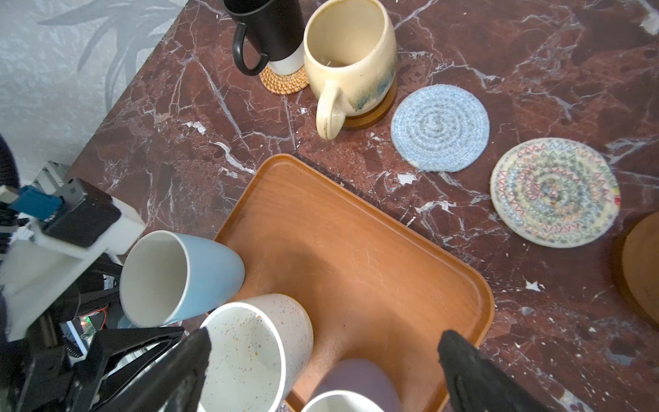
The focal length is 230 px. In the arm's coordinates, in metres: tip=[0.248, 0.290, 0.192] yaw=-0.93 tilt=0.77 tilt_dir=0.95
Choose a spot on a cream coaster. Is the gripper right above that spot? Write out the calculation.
Cream coaster: at (554, 192)
Going straight down, the gripper lands at: (364, 297)
Offset right in the image ≈ 0.195 m
Offset up in the image ≈ 0.096 m
Image right, in the arm's axes = (cos(yaw), sin(yaw)) = (cos(-0.93), sin(-0.93)) = (0.598, -0.802)
Image up, in the arm's axes = (-sin(yaw), cos(yaw)) = (0.802, 0.598)
Move = offset right × image right + offset up × image up = 0.195 × (0.598, -0.802) + 0.096 × (0.802, 0.598) = (0.194, -0.099) m
Goal = tip + move = (0.248, 0.290) + (0.194, -0.099) = (0.442, 0.191) m
Distance to move = √(0.194² + (-0.099)²) = 0.218 m
Lined up (within 0.02 m)? 0.218 ≥ 0.02, so no
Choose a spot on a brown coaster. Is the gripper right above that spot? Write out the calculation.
Brown coaster: at (374, 114)
Going straight down, the gripper lands at: (364, 297)
Offset right in the image ≈ 0.026 m
Offset up in the image ≈ 0.207 m
Image right, in the arm's axes = (cos(yaw), sin(yaw)) = (cos(-0.93), sin(-0.93)) = (0.598, -0.802)
Image up, in the arm's axes = (-sin(yaw), cos(yaw)) = (0.802, 0.598)
Move = offset right × image right + offset up × image up = 0.026 × (0.598, -0.802) + 0.207 × (0.802, 0.598) = (0.182, 0.103) m
Goal = tip + move = (0.248, 0.290) + (0.182, 0.103) = (0.430, 0.393) m
Distance to move = √(0.182² + 0.103²) = 0.209 m
Lined up (within 0.02 m)? 0.209 ≥ 0.02, so no
